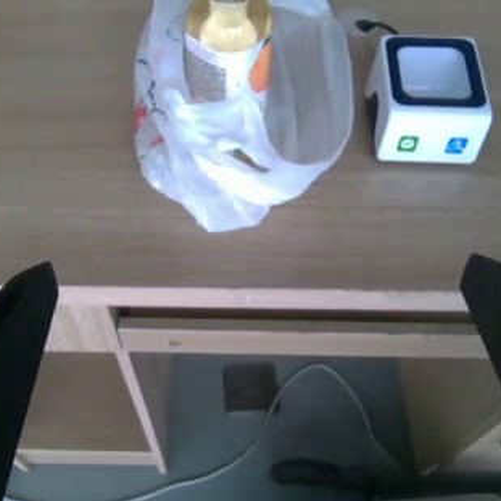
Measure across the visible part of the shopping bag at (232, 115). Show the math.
Physical span ≈ 20.5 cm
Endpoints: (136, 115), (351, 115)
Apparent span = 351 - 136 = 215 px
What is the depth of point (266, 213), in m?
0.482
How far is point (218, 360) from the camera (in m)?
1.190
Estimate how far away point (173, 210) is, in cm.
48.4
